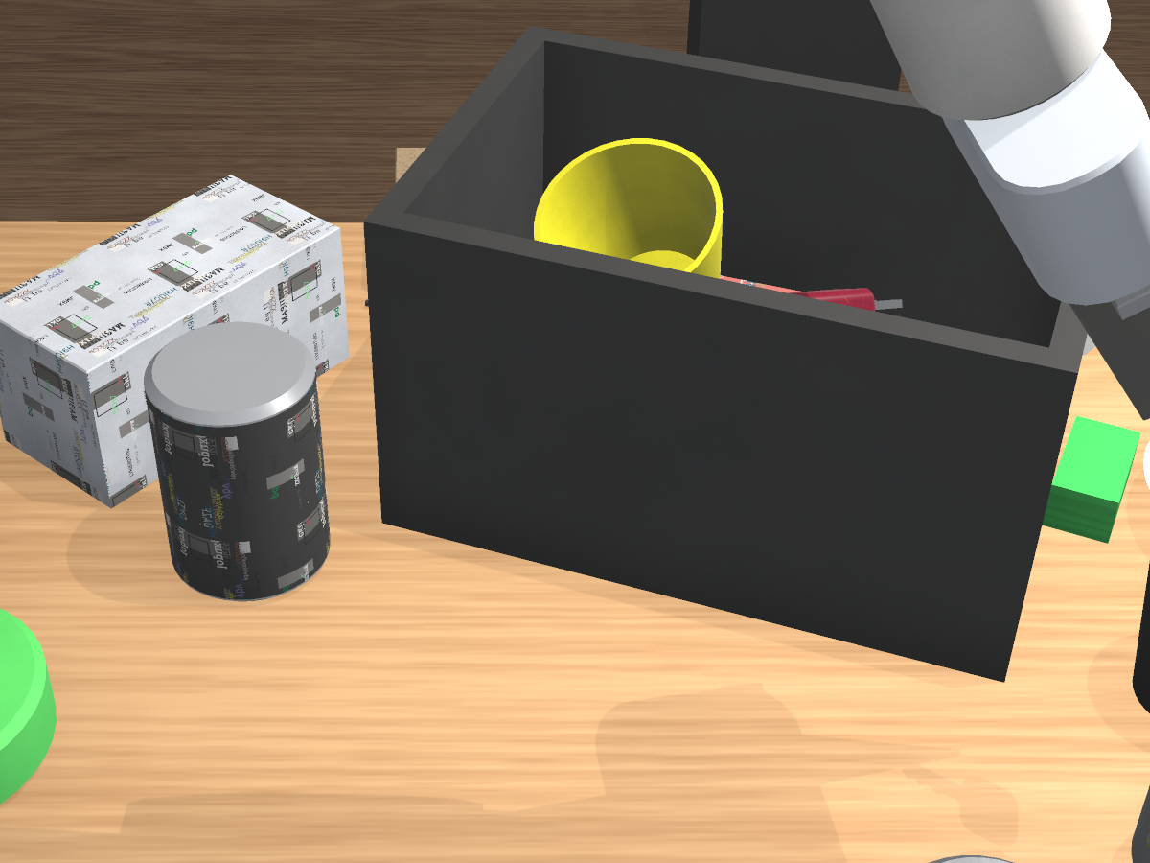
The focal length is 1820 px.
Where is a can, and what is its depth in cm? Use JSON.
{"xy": [240, 459], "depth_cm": 77.8}
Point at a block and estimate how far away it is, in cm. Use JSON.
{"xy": [1091, 478], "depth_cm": 87.5}
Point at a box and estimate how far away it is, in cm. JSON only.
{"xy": [143, 303], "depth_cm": 87.5}
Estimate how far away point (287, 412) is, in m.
0.777
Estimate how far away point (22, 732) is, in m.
0.731
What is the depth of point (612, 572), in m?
0.846
